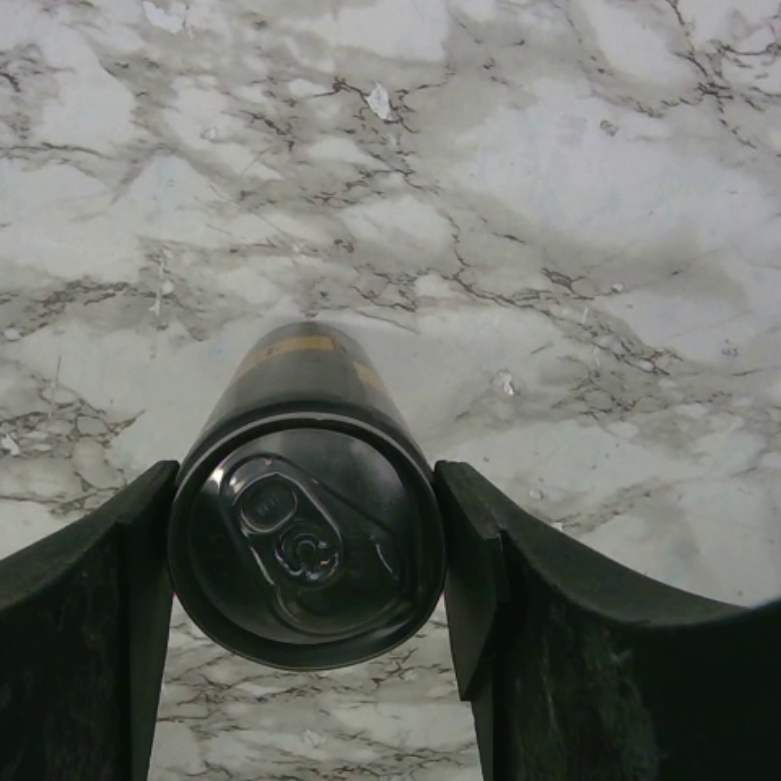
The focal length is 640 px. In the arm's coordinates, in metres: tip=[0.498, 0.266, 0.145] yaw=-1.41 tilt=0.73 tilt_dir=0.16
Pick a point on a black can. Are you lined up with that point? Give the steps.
Black can: pixel (308, 562)
Going straight down, the gripper lands at: (312, 472)
Gap right in the picture ≈ 0.000 m
Gap up in the picture ≈ -0.010 m
Picture right, in the arm's axes = (cos(yaw), sin(yaw)) = (cos(-1.41), sin(-1.41)) = (0.160, -0.987)
Picture up, in the arm's axes = (-sin(yaw), cos(yaw)) = (0.987, 0.160)
Move = gap right · picture right + gap up · picture up = 0.000 · (0.160, -0.987) + (-0.010) · (0.987, 0.160) = (-0.010, -0.002) m
Target = tip + move = (0.498, 0.266) + (-0.010, -0.002) = (0.488, 0.264) m
Length of the move = √((-0.010)² + (-0.002)²) = 0.010 m
Lined up (within 0.02 m)? 0.010 < 0.02, so yes
